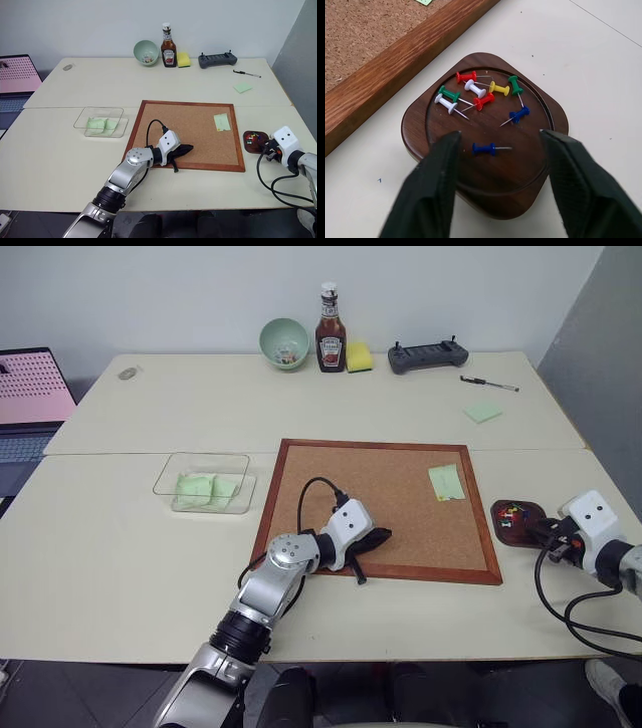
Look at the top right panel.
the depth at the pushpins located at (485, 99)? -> The pushpins located at (485, 99) sits about 13.2 cm away.
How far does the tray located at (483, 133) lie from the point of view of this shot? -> 12.5 cm.
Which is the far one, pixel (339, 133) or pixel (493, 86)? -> Pixel (493, 86) is further.
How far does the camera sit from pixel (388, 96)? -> That's 12.1 cm.
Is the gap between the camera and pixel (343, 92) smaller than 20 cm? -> yes
